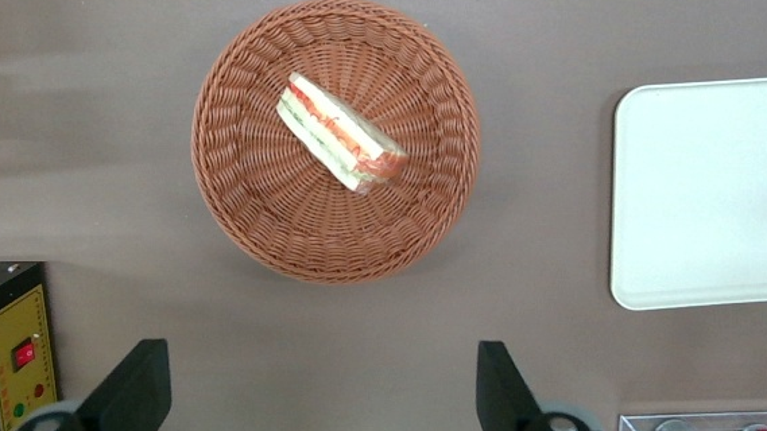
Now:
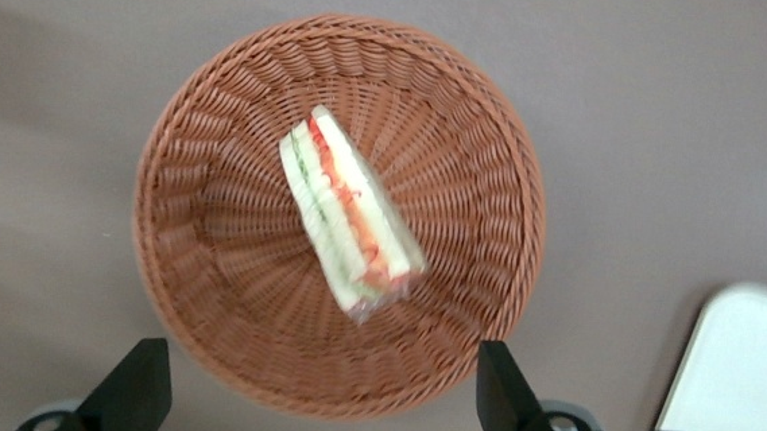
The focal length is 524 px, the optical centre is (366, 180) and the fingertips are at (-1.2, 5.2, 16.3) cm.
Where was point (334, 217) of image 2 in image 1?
[327, 139]
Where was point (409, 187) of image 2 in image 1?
[374, 105]
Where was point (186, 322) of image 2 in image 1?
[263, 248]
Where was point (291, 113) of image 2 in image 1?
[276, 85]
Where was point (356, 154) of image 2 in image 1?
[327, 94]
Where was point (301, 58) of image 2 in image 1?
[268, 46]
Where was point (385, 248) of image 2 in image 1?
[364, 143]
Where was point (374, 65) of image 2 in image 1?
[318, 31]
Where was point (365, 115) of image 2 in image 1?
[326, 67]
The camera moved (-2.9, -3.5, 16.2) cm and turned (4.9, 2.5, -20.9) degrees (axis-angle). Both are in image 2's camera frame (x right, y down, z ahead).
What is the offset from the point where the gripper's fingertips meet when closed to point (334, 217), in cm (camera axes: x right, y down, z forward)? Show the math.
Same point in image 1: (327, 139)
Lens distortion: small
Corrected for the turn = (327, 139) rotated by (-4.9, -2.5, 20.9) degrees = (314, 168)
Disparity in y = 168 − 217 = -49 px
Pixels from centre = 168 − 180 = -12 px
Depth = (focal length × move down − pixels from centre × move ahead) / disparity = (524 × (-3.5) − (-12) × 16.2) / (-49) = (-1834 − (-194.4)) / (-49) = -1639.6 / (-49) = 33.5 cm
Right of the camera = (x − centre x) × depth / focal length = (334 − 366) × 33.5 / 524 = -2.0 cm
Down from the camera = (y − centre y) × depth / focal length = (217 − 180) × 33.5 / 524 = 2.4 cm
Offset = (right, down, depth) − fingertips = (-2.0, 2.4, 33.5) − (-1.2, 5.2, 16.3) = (-0.8, -2.8, 17.2) cm
Is that point where the fingertips would close? no
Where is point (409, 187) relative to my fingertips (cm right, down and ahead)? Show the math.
Same point in image 1: (374, 105)
Lens distortion: small
Corrected for the turn = (374, 105) rotated by (-4.9, -2.5, 20.9) degrees = (370, 153)
Disparity in x = 370 − 409 = -39 px
Pixels from centre = 370 − 366 = 4 px
Depth = (focal length × move right − pixels from centre × move ahead) / disparity = (524 × (-2.9) − 4 × 16.2) / (-39) = (-1519.6 − 64.8) / (-39) = -1584.4 / (-39) = 40.6 cm
Right of the camera = (x − centre x) × depth / focal length = (409 − 366) × 40.6 / 524 = 3.3 cm
Down from the camera = (y − centre y) × depth / focal length = (187 − 180) × 40.6 / 524 = 0.5 cm
Offset = (right, down, depth) − fingertips = (3.3, 0.5, 40.6) − (-1.2, 5.2, 16.3) = (4.5, -4.7, 24.3) cm
Is that point where the fingertips would close? no
